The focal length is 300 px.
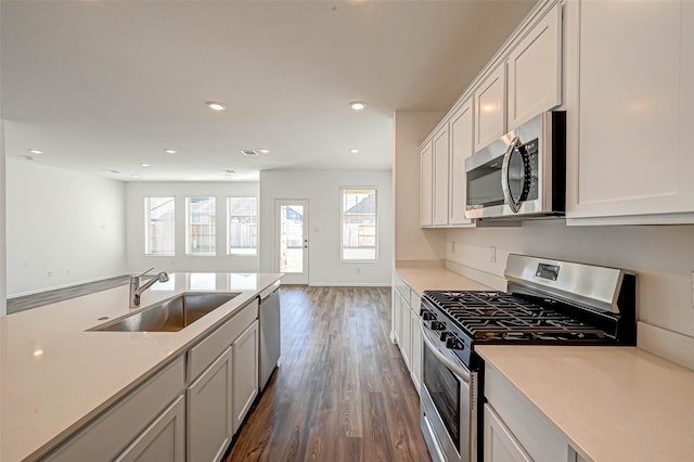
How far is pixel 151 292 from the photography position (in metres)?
2.18

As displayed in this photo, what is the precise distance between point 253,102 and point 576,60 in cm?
286

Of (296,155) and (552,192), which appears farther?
(296,155)

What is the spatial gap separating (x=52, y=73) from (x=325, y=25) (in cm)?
245

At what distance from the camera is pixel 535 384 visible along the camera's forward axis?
34.4 inches

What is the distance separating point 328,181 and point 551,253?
5736mm

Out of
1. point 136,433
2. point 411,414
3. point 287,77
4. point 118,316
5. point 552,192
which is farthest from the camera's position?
point 287,77

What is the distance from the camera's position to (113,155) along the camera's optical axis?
551 cm

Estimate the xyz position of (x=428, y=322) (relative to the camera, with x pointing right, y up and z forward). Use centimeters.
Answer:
(48, -53, 176)

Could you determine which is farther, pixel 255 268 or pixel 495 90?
pixel 255 268

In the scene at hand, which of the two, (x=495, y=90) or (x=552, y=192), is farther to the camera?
(x=495, y=90)

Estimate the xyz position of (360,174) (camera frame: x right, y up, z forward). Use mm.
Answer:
(314, 1319, 7012)

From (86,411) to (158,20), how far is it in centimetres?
220

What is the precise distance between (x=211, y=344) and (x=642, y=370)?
5.62ft

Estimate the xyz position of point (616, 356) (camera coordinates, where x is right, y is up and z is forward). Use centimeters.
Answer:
(95, -44, 107)

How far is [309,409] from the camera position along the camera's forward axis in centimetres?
227

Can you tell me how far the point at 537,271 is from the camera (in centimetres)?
169

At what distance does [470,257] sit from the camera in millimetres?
2752

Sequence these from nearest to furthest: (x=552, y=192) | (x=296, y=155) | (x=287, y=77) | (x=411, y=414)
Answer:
(x=552, y=192) < (x=411, y=414) < (x=287, y=77) < (x=296, y=155)

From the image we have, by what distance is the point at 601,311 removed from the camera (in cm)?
122

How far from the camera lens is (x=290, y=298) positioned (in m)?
5.77

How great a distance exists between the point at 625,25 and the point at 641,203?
520mm

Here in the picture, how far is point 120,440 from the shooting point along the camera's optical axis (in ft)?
2.95
